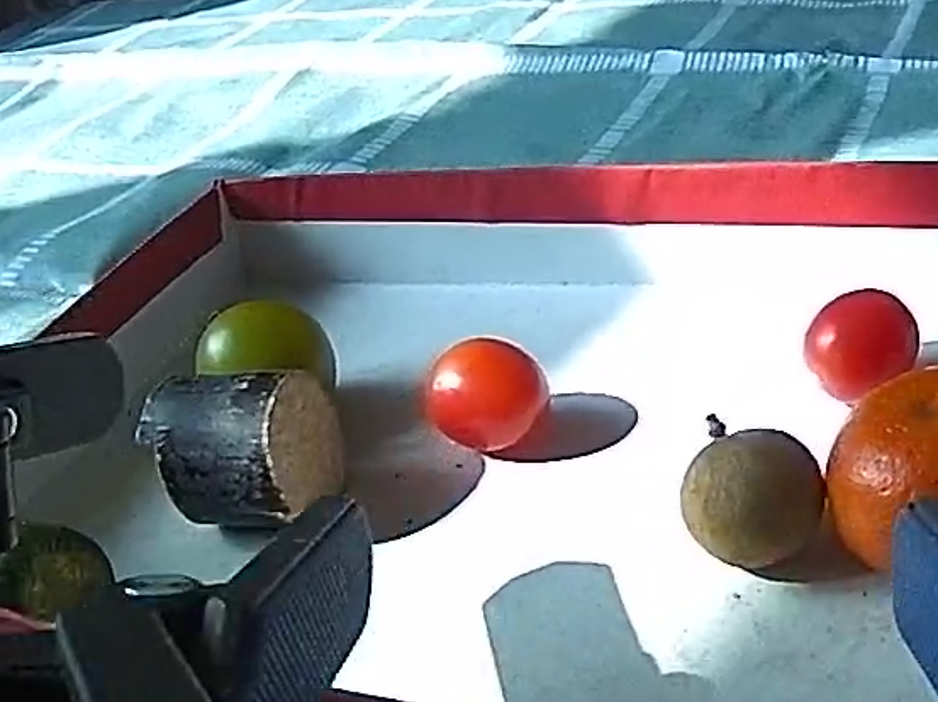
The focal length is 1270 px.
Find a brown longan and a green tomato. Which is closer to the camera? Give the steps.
Brown longan: pixel (753, 497), depth: about 23.5 cm
Green tomato: pixel (262, 345), depth: about 29.1 cm
Compare the depths: 23.5 < 29.1
Answer: brown longan
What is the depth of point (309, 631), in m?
0.106
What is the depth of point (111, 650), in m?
0.079
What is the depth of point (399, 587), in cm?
25.1
